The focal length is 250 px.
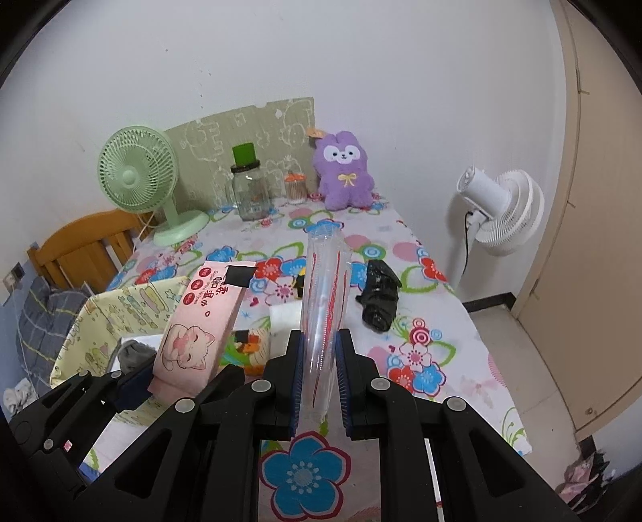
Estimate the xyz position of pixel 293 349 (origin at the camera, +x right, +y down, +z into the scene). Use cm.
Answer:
(-1.1, 3.1, 10.1)

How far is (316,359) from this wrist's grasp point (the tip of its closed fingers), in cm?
1.4

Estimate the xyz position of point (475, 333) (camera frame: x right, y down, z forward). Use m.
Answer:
(0.205, 0.076, 0.271)

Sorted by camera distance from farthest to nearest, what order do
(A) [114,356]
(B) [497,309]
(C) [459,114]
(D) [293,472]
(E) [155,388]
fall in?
(B) [497,309] → (C) [459,114] → (A) [114,356] → (D) [293,472] → (E) [155,388]

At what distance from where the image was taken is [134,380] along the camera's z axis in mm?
94

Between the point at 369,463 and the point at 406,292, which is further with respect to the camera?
the point at 406,292

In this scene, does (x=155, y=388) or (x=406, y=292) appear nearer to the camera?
(x=155, y=388)

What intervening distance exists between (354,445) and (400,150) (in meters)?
0.721

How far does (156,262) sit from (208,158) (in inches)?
12.94

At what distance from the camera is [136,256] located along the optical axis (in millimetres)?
533

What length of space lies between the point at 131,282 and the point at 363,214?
560 mm

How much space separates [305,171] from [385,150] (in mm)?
243

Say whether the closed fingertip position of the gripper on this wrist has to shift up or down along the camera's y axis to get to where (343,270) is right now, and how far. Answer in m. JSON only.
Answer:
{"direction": "up", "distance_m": 0.039}

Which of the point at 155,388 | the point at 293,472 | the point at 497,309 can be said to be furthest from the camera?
the point at 497,309

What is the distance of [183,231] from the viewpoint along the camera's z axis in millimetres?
557

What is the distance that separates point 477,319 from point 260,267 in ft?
3.982

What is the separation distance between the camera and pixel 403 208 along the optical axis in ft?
2.484

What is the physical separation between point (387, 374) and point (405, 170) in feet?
2.078

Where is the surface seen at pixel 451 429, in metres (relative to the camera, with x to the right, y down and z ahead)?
(0.038, 0.044, 0.053)

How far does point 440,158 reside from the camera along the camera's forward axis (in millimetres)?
652

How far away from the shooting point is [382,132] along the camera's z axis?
23.65 inches

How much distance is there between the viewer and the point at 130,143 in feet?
1.142

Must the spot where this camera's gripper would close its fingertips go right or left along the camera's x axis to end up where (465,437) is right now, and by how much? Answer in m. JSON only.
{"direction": "right", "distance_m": 0.040}

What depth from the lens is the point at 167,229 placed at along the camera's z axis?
1.901 ft

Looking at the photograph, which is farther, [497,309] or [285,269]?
[497,309]

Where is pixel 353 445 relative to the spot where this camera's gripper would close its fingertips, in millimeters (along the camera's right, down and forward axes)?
(31, 124, 63)

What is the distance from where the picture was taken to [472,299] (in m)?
1.106
